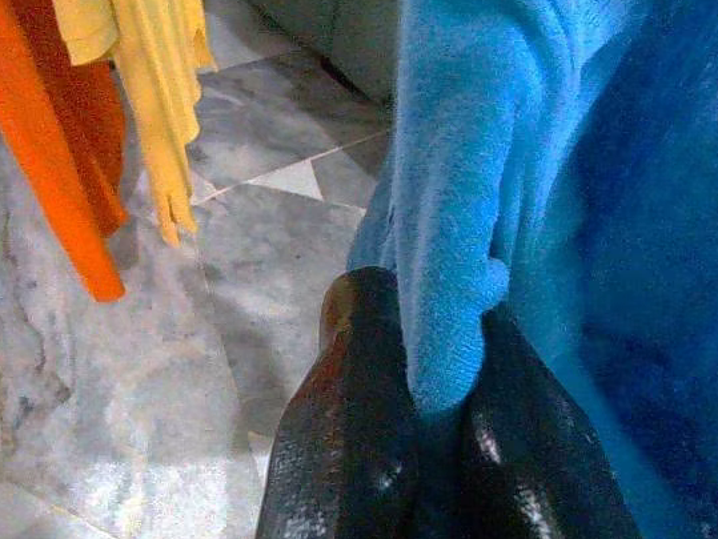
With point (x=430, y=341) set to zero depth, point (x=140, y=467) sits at 26.6in.
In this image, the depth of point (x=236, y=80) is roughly 42.9in.
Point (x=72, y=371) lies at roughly 31.0in from the camera.
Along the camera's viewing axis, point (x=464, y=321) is 2.4in out.
